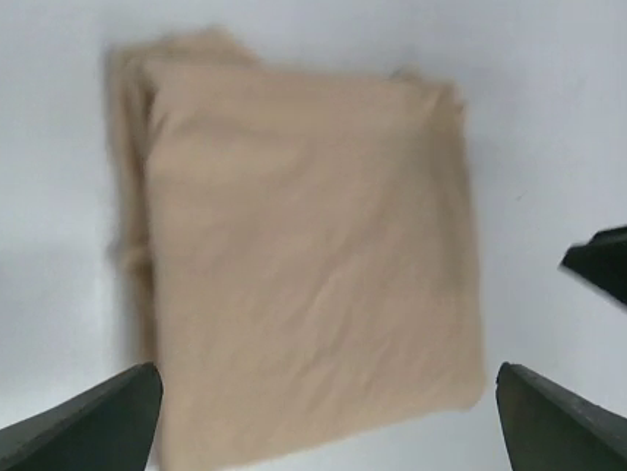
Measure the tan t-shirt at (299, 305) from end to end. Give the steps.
Actual size ≈ 24.4 cm
Endpoints: (278, 66), (312, 446)
Size in pixels = √((312 - 278)² + (446 - 66)²) = 382 px
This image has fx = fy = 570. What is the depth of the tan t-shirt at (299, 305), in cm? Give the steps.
Depth = focal length · actual size / size in pixels = 570 · 24.4 / 382 = 36.4 cm
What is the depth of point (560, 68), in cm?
51.9
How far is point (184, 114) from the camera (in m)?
0.32
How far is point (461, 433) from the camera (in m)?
0.48
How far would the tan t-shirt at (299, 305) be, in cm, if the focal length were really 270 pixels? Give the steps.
Depth = focal length · actual size / size in pixels = 270 · 24.4 / 382 = 17.2 cm
